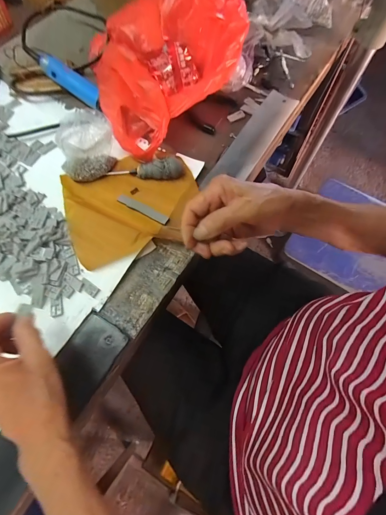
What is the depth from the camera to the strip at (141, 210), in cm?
38.3
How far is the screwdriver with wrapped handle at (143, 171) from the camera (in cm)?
39.9
